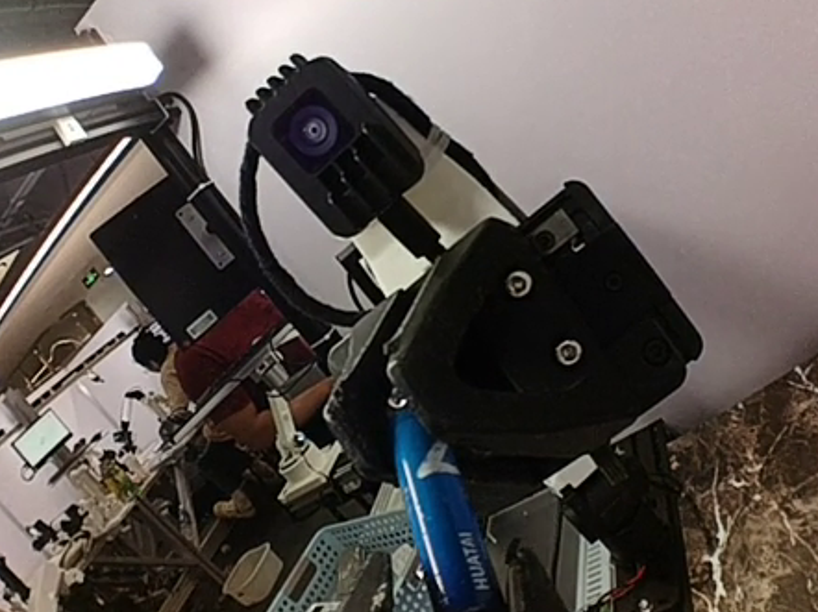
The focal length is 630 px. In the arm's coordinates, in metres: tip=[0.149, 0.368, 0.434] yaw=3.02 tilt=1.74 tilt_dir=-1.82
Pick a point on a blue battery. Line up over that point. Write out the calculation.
Blue battery: at (450, 540)
Where the gripper would land: (449, 576)
Offset right in the image ≈ 0.008 m
Offset up in the image ≈ -0.006 m (as if seen from straight overhead; perspective puts the point's pixel above the landing spot)
Image right, in the arm's axes = (cos(yaw), sin(yaw)) = (cos(3.02), sin(3.02)) = (-0.993, 0.121)
Image up, in the arm's axes = (-sin(yaw), cos(yaw)) = (-0.121, -0.993)
Move = offset right * image right + offset up * image up = 0.008 * (-0.993, 0.121) + (-0.006) * (-0.121, -0.993) = (-0.007, 0.007) m
Goal = tip + move = (0.149, 0.368) + (-0.007, 0.007) = (0.142, 0.375) m
Length of the move = sqrt((-0.007)^2 + 0.007^2) = 0.010 m
Lined up before moving (within 0.02 m)? 0.010 < 0.02, so yes
